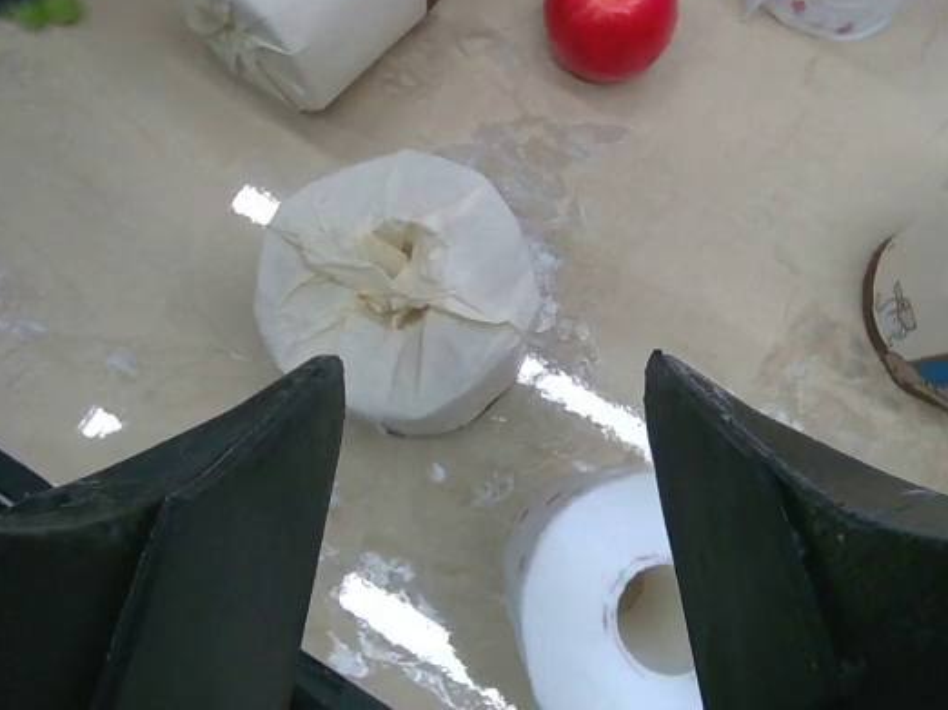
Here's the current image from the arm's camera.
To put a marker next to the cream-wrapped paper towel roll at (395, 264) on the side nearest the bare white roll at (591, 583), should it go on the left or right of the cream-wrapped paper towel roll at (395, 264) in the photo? Right
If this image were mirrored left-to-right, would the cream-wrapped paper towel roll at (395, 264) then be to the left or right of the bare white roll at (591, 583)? Right
